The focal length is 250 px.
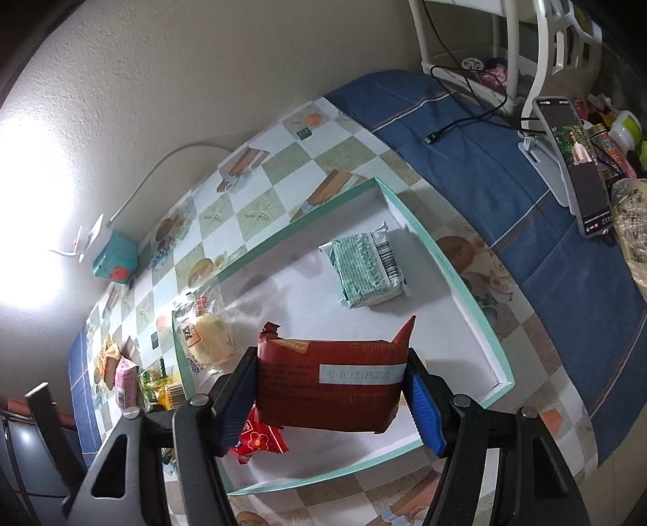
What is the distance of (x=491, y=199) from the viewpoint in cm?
21.9

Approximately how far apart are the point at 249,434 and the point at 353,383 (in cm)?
14.3

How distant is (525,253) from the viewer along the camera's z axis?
18.6cm

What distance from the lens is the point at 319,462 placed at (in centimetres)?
17.5

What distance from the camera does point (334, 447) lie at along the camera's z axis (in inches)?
7.00

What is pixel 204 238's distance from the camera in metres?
0.343

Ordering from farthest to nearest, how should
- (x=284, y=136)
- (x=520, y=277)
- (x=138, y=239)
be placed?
(x=138, y=239), (x=284, y=136), (x=520, y=277)

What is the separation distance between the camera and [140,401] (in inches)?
10.52

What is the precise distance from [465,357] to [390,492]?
0.462 ft

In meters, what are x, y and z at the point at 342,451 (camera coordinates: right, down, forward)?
(0.016, 0.165, 0.174)

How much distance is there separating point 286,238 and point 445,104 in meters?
0.316

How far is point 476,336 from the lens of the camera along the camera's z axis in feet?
0.581

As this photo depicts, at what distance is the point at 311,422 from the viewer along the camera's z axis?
0.293 ft

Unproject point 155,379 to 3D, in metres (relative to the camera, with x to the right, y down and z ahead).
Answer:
(-0.231, 0.153, 0.257)

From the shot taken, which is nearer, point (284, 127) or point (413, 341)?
point (413, 341)

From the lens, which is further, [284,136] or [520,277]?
[284,136]

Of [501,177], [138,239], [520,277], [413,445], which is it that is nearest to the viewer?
[413,445]

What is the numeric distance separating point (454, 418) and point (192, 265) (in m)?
0.359

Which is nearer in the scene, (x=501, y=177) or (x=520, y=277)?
(x=520, y=277)

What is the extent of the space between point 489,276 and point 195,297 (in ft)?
0.960

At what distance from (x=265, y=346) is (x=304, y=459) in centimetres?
16.5

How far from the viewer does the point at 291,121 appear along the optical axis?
0.367 metres

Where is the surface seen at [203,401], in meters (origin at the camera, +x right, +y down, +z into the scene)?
(-0.042, 0.047, 0.070)
